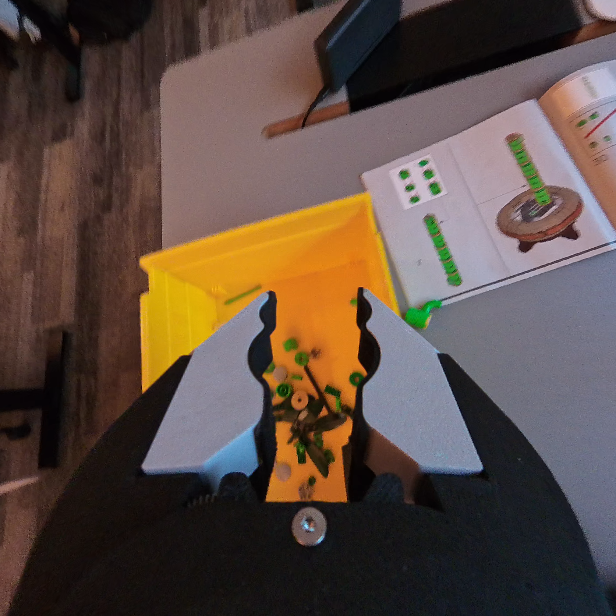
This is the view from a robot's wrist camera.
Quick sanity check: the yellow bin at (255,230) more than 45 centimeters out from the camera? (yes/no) No.
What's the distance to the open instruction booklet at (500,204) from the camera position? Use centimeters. 30.0
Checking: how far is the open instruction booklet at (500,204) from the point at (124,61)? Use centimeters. 214.3
